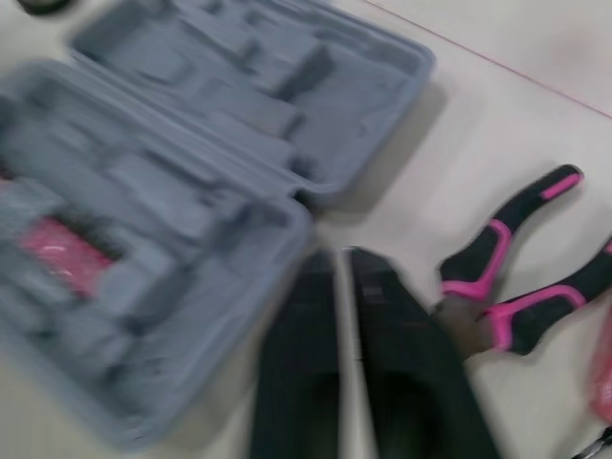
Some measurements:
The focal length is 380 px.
### The pliers near (502, 239) are how far from the camera? Answer in a sentence.
From where the picture was taken, the pliers near (502, 239) are about 19.1 cm away.

### For the log: distance between the spot at pixel (199, 257) and the pliers near (502, 239)? Reply in plain English.
Straight-line distance, the spot at pixel (199, 257) to the pliers near (502, 239): 15.6 cm.

### please estimate depth for the spot at pixel (247, 108)
Answer in a sentence.
The camera sees the spot at pixel (247, 108) at a depth of 23.9 cm.

### From where this photo was taken, how far away is the spot at pixel (423, 182)? Answer in a sentence.
Along the camera's viewing axis, the spot at pixel (423, 182) is 22.9 cm out.

